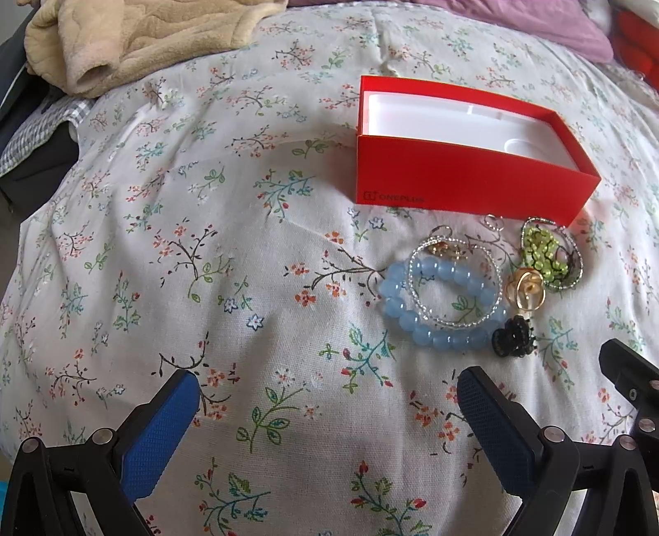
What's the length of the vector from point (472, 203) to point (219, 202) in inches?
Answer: Point (472, 203) and point (219, 202) are 7.3 inches apart.
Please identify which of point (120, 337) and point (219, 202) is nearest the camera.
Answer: Of point (120, 337) and point (219, 202), the one in front from the camera's view is point (120, 337).
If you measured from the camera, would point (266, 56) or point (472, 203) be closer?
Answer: Between point (266, 56) and point (472, 203), the one that comes first in depth is point (472, 203).
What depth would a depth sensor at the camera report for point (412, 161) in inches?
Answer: In camera coordinates, point (412, 161) has a depth of 6.7 inches.
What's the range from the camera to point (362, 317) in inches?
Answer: Relative to the camera, point (362, 317) sits at a depth of 6.5 inches.
